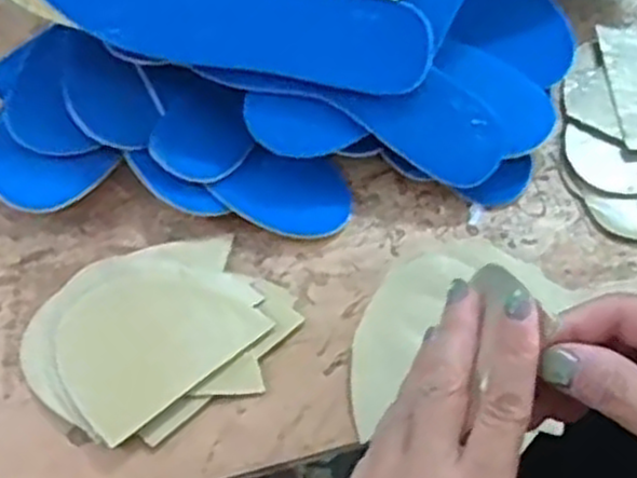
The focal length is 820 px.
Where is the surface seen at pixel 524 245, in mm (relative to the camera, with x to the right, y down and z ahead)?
(121, 4, 473)

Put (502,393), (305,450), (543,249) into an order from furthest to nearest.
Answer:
(543,249) > (305,450) > (502,393)

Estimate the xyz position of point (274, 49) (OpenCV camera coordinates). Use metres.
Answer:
(-0.023, -0.105, 0.480)

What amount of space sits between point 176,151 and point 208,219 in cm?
4.3

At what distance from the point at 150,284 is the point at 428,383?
20.8cm

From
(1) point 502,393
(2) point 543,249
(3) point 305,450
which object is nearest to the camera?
(1) point 502,393

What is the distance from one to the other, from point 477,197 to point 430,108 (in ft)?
0.200

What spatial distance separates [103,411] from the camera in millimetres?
429

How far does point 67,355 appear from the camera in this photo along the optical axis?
0.453 metres

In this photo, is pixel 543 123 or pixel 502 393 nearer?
pixel 502 393

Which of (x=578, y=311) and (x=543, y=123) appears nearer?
(x=578, y=311)

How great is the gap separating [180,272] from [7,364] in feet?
0.352

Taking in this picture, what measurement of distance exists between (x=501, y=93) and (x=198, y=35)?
17.7 centimetres

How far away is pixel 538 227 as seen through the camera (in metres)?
0.482

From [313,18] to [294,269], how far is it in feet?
0.461

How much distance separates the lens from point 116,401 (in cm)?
42.9

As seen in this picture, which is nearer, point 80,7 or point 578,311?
point 578,311

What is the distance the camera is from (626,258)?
0.465 m

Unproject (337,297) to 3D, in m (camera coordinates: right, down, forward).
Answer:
(0.012, 0.034, 0.471)

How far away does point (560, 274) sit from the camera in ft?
1.511

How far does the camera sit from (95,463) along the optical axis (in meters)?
0.427

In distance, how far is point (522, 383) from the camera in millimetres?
285

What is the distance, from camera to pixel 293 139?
0.485m
